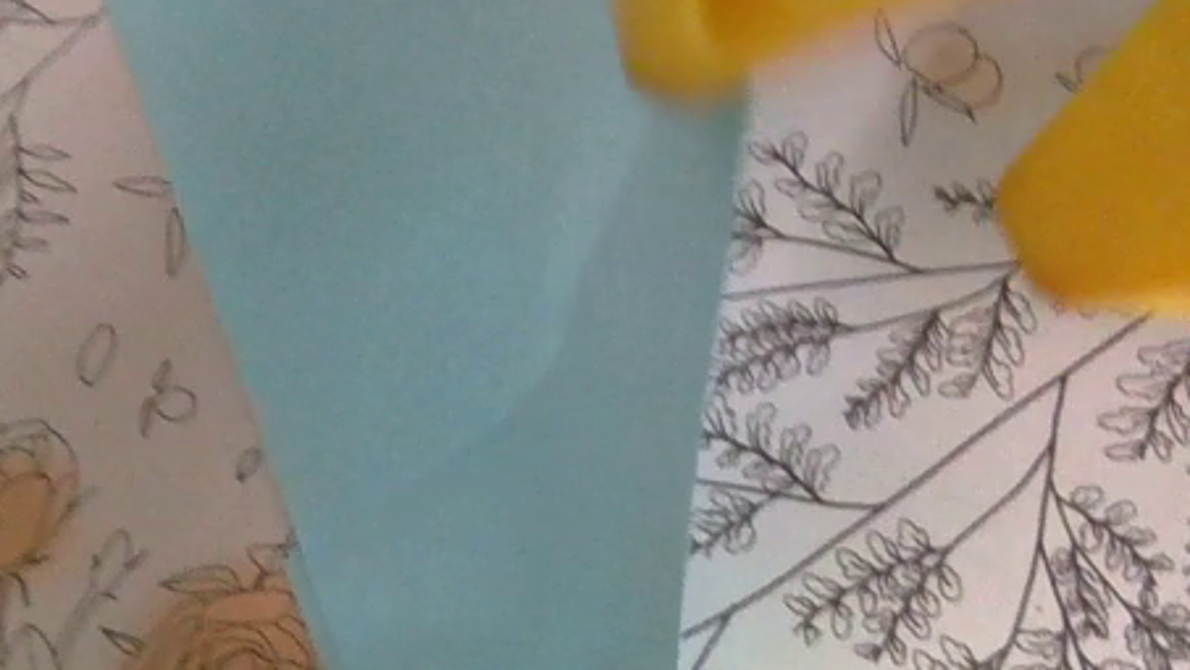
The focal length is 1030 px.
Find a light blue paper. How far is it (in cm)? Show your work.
Position in the image: (455, 232)
Edges: (266, 434), (715, 285)
Apparent size = √((715 - 266)² + (434 - 285)²) = 473 px
Physical size ≈ 6.0 cm
Distance = focal length × physical size / apparent size = 1030 × 6.0 / 473 = 13.1 cm
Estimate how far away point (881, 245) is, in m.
0.128
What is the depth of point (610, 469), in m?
0.122
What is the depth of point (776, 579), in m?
0.117
